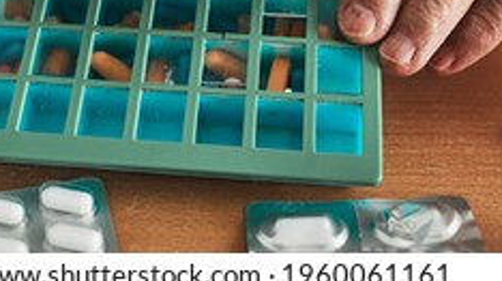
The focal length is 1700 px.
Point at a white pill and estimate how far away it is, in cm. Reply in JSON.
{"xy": [303, 234], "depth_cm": 57.1}
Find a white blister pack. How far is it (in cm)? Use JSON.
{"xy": [7, 222], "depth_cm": 57.8}
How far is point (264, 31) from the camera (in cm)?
63.0
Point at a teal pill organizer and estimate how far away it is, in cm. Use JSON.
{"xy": [164, 65], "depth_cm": 61.8}
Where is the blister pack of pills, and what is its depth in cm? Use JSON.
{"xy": [365, 226], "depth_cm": 57.9}
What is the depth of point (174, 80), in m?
0.612
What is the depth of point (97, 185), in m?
0.594
